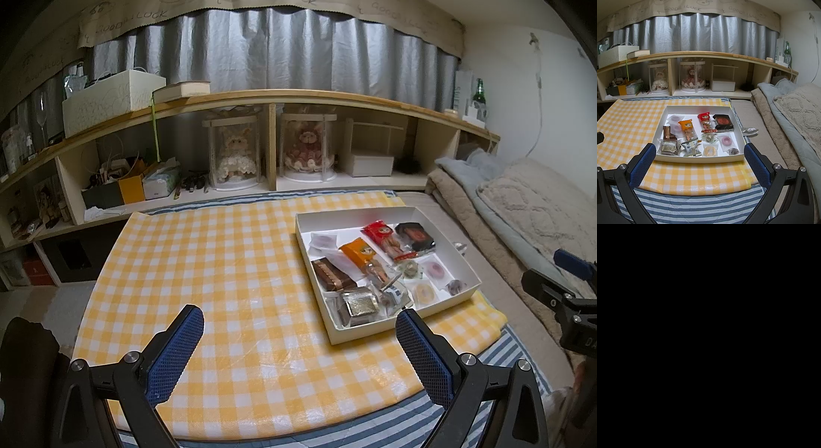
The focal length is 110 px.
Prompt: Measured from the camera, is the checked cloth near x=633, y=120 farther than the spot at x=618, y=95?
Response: no

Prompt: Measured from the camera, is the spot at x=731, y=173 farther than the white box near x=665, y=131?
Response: no

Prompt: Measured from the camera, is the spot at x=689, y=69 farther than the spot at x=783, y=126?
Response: yes

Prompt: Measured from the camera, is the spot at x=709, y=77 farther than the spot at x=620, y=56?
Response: yes

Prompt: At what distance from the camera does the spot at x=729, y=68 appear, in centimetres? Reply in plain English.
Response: Looks like 73.6 cm.

